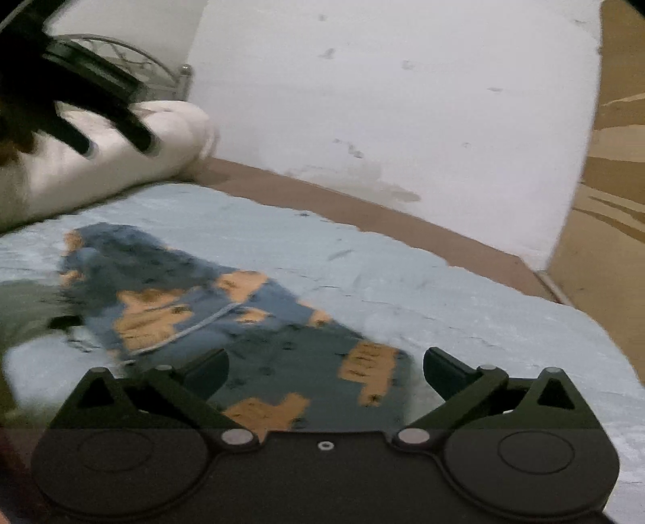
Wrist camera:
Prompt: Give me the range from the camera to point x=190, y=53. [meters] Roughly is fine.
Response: 1.37 meters

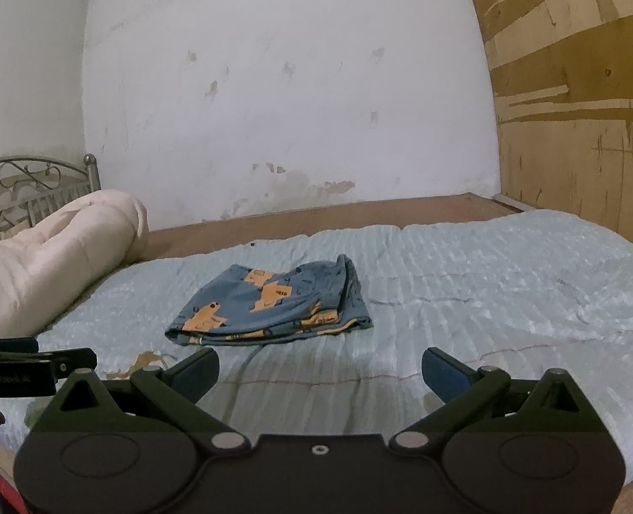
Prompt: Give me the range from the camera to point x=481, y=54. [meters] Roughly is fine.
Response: 1.13 meters

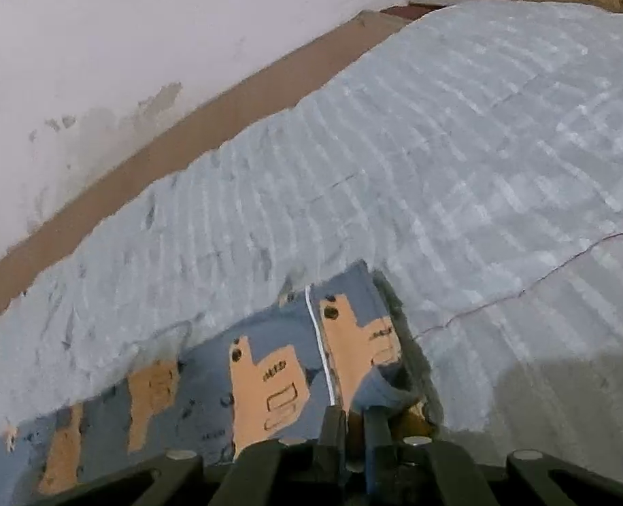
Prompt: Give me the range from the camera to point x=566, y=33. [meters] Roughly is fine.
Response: 0.39 meters

